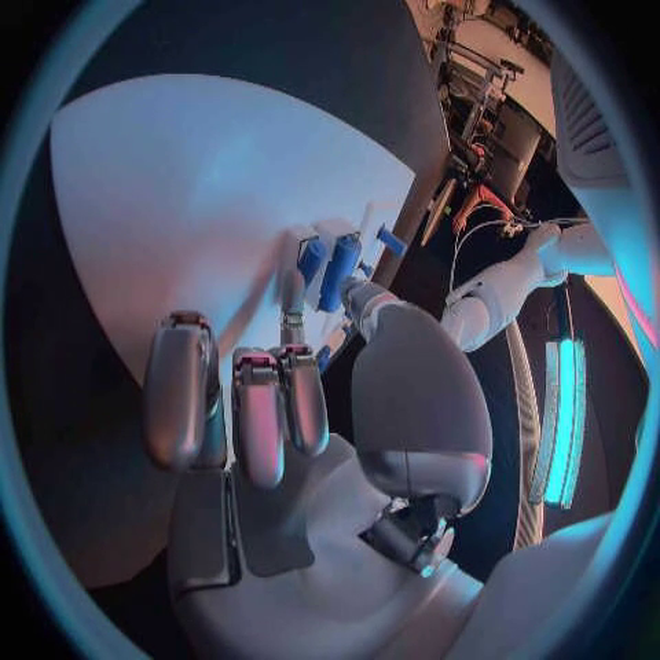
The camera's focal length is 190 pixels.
Give me the depth of the spot at pixel (x=362, y=173).
=> 140 millimetres
Judging from the image, how far is the spot at pixel (x=362, y=173) from the spot at pixel (x=425, y=171)?
=> 272 millimetres
If you measured straight from the spot at pixel (x=488, y=278) to the spot at pixel (x=253, y=212) with a ruler, what would you get?
=> 426 millimetres
So how far away from us is the spot at pixel (x=310, y=165) in this picture?
=> 96 millimetres
